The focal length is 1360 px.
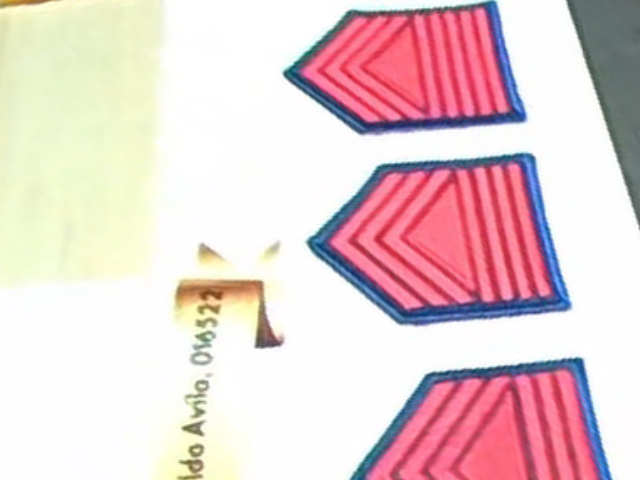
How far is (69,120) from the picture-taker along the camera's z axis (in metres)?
0.458

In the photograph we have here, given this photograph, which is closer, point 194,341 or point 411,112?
point 194,341

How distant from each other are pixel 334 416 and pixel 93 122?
0.527ft

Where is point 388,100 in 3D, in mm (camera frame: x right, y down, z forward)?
(22, -45, 438)

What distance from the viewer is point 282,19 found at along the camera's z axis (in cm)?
47.4

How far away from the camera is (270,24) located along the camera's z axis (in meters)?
0.474

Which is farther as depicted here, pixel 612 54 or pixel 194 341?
pixel 612 54

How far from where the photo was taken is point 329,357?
364 mm

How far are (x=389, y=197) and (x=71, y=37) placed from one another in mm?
145

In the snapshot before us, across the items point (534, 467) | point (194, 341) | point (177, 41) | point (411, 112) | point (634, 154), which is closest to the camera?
point (534, 467)

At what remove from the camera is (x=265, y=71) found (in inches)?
18.03

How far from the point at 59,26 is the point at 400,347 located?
19.0 centimetres

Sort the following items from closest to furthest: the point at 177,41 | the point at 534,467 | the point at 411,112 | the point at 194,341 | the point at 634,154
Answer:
1. the point at 534,467
2. the point at 194,341
3. the point at 411,112
4. the point at 177,41
5. the point at 634,154

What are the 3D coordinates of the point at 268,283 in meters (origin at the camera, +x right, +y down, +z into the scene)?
(-0.014, 0.012, 0.383)

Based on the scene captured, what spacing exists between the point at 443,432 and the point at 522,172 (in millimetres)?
105

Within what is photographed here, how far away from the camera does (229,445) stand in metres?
0.341

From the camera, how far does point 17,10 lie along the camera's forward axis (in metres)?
0.484

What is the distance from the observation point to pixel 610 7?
1799mm

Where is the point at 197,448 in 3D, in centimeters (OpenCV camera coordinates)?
(-3.0, 5.1, 34.2)

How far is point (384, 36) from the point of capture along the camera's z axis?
460 mm

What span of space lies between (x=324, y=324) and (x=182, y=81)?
5.21 inches

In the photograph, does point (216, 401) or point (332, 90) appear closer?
point (216, 401)

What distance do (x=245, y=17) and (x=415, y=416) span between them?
0.197 m
